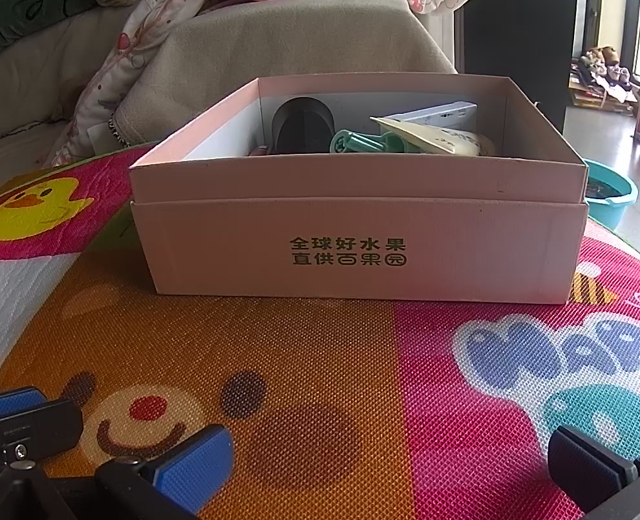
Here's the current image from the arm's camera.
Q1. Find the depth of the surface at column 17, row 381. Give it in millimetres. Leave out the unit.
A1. 192

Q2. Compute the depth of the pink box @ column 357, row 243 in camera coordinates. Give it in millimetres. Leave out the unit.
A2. 203

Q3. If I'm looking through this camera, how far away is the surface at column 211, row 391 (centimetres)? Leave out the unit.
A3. 17.9

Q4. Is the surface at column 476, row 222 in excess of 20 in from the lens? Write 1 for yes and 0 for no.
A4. 0

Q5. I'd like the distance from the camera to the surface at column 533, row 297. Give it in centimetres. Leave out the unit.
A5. 20.1

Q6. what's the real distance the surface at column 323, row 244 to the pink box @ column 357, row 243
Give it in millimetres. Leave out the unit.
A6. 14

